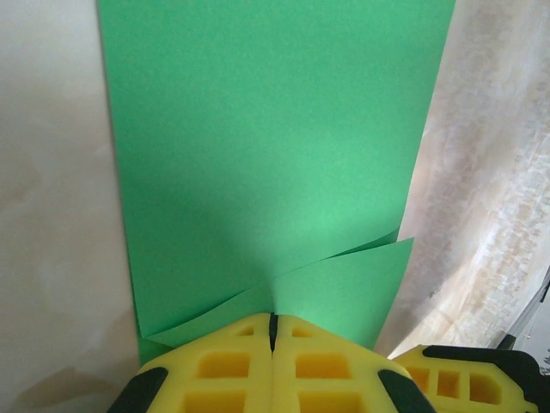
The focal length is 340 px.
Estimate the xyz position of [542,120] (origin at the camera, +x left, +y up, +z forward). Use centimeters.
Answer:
(-17.6, 5.7, 21.5)

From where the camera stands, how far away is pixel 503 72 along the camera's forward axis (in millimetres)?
147

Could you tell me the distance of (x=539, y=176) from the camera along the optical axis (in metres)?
0.261

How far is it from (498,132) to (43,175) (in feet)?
0.636

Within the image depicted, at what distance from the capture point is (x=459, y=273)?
204 mm

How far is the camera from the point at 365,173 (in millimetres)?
103

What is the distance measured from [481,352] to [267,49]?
0.138m

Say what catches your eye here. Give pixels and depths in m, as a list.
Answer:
- green paper [275, 155]: 0.077 m

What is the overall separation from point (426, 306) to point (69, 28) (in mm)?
194

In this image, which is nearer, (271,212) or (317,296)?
(271,212)

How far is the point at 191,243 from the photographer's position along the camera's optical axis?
0.228ft

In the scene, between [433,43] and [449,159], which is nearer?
[433,43]

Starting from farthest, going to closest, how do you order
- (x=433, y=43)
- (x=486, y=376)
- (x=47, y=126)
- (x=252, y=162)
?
(x=486, y=376) → (x=433, y=43) → (x=252, y=162) → (x=47, y=126)

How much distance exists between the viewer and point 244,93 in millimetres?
66

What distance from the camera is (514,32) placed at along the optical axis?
0.141m

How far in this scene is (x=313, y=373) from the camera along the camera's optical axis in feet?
0.241

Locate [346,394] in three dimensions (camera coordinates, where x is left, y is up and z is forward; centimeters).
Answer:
(-1.4, -3.2, 5.9)
